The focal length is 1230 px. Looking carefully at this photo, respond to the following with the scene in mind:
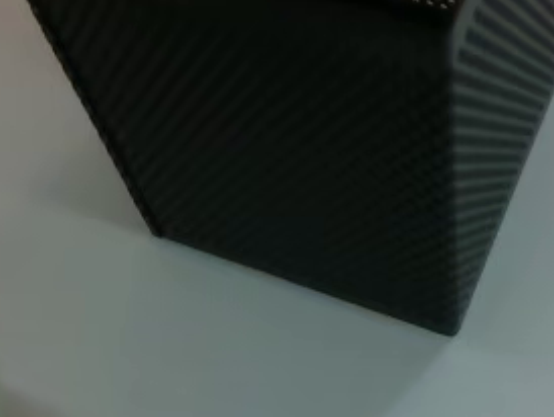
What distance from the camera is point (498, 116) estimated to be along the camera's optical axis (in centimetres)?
21.3

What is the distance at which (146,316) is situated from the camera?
26.3 centimetres

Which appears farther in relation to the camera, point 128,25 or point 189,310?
point 189,310

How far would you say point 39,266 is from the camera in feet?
0.893

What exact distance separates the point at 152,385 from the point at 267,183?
61 millimetres

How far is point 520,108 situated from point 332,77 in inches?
2.72

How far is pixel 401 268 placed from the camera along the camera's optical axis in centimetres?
23.0

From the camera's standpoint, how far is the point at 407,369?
25.0 centimetres

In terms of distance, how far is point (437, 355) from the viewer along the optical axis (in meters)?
0.250

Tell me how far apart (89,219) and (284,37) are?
0.383 ft

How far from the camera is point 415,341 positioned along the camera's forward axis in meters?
0.252

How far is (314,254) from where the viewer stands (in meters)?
0.241

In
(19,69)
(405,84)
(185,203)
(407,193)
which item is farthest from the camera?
(19,69)

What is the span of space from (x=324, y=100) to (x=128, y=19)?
1.25 inches

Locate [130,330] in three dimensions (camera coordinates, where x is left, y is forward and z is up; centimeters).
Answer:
(3.1, 26.2, -2.6)

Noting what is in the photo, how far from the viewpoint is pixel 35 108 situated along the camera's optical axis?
29.2cm

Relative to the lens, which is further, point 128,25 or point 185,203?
point 185,203

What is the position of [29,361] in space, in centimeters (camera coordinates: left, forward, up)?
(5.3, 26.2, -3.3)

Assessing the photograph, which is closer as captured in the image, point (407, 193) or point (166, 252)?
point (407, 193)

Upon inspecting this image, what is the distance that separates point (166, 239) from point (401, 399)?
2.49 inches

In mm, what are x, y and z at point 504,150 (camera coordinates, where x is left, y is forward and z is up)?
(-42, 231, 11)

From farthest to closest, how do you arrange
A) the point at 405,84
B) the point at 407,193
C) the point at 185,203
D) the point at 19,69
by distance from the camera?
the point at 19,69
the point at 185,203
the point at 407,193
the point at 405,84

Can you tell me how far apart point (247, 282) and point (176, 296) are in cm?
1.6
